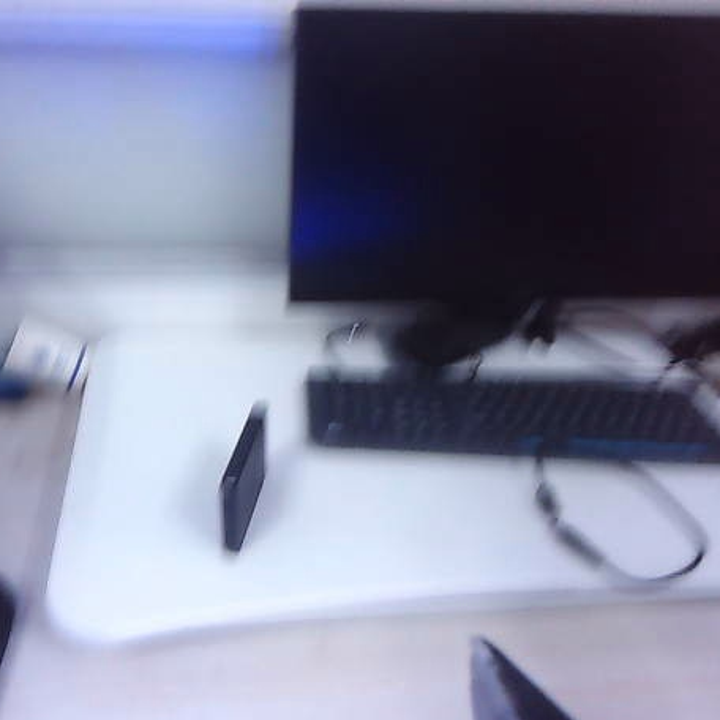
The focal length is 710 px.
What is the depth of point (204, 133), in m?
0.83
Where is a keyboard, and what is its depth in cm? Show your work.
Location: (605, 419)
Opposite edges: (309, 408), (713, 423)
Size in the image = sqrt((713 - 309)^2 + (423 - 408)^2) = 404 px
True size ≈ 42.6 cm
Depth = focal length * true size / size in the image = 710 * 42.6 / 404 = 74.9 cm
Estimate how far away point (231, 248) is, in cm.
91.0
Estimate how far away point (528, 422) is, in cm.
75.4
